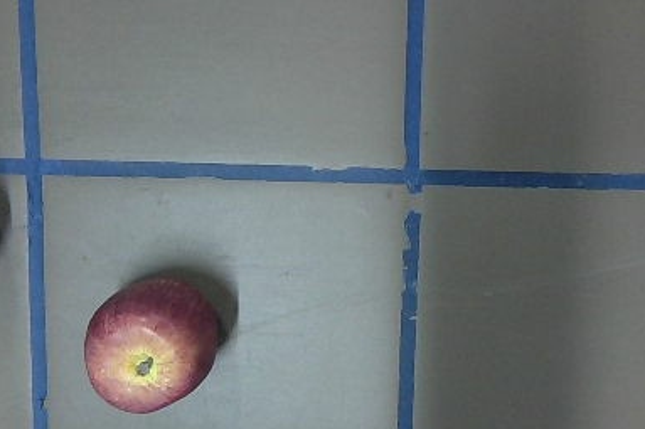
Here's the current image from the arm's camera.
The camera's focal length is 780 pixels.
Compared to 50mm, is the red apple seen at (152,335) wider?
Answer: yes
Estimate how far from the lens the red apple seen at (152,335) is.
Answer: around 0.445m
